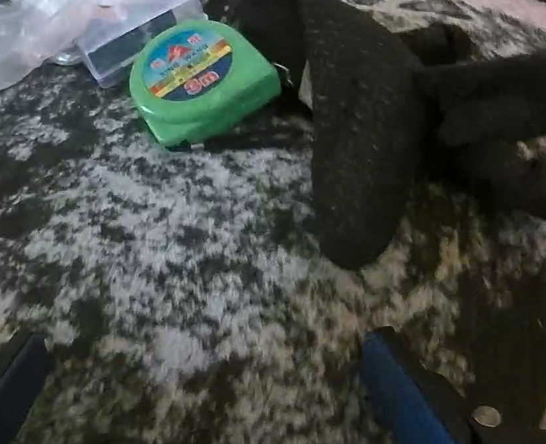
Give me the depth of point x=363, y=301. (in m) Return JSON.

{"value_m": 0.125}

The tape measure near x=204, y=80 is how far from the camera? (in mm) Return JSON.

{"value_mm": 154}

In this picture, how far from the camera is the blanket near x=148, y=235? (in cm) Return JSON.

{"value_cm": 13.5}

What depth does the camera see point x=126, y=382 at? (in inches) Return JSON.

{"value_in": 4.1}

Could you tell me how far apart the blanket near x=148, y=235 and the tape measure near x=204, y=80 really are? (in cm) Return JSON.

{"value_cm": 6.6}

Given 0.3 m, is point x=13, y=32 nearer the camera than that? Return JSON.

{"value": true}

